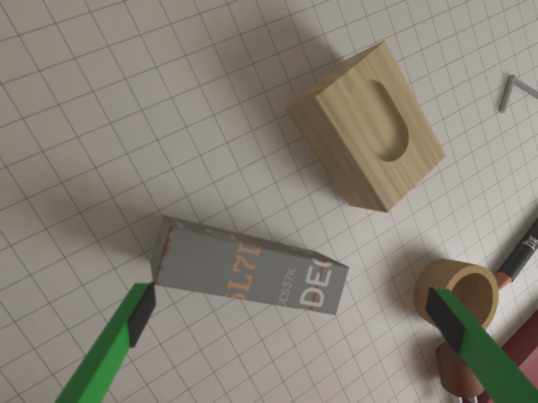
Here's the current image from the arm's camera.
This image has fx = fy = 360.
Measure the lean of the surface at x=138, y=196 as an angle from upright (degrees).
90°.
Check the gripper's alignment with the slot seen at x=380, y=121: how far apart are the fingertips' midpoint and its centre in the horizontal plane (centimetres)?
9 centimeters.
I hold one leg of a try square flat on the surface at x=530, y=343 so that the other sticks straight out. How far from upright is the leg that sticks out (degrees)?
90°.
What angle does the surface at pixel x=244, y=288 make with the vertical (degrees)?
90°.
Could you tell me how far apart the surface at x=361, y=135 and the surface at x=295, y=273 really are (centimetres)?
7 centimeters.
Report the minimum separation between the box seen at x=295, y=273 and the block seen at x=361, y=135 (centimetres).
3 centimeters.
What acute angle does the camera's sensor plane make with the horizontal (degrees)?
21°.
